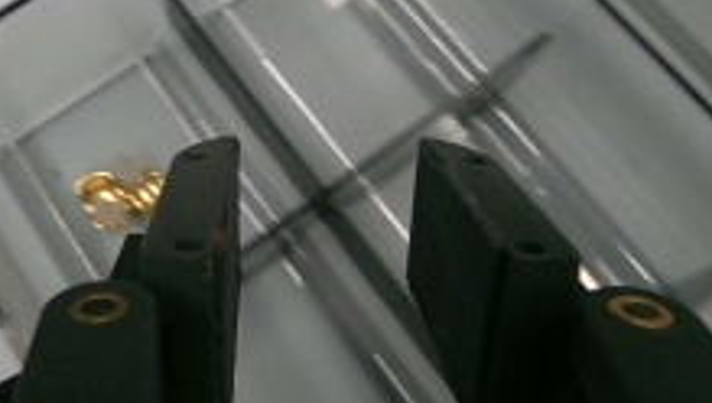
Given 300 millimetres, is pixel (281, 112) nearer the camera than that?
yes
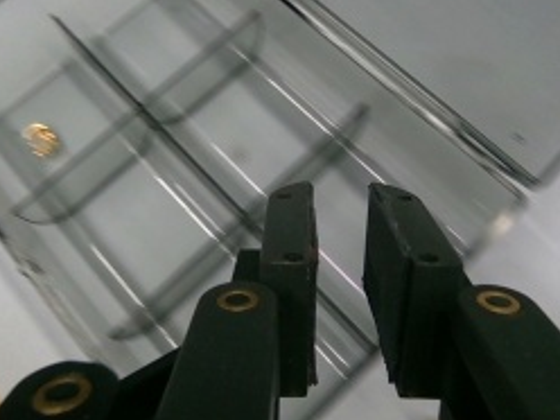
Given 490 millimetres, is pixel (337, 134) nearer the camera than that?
yes
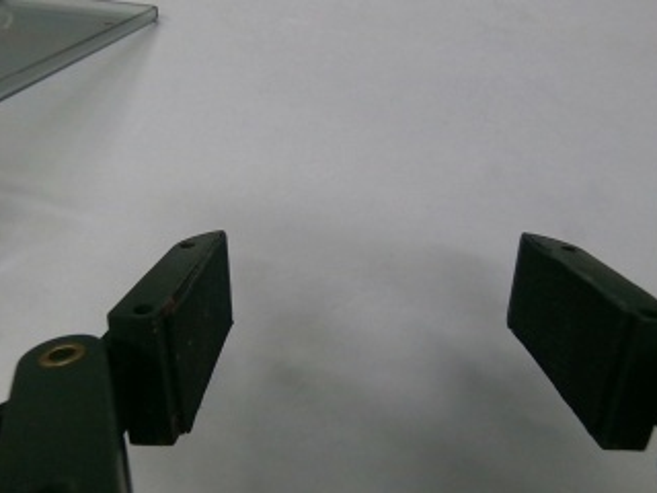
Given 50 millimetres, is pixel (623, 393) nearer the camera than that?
no
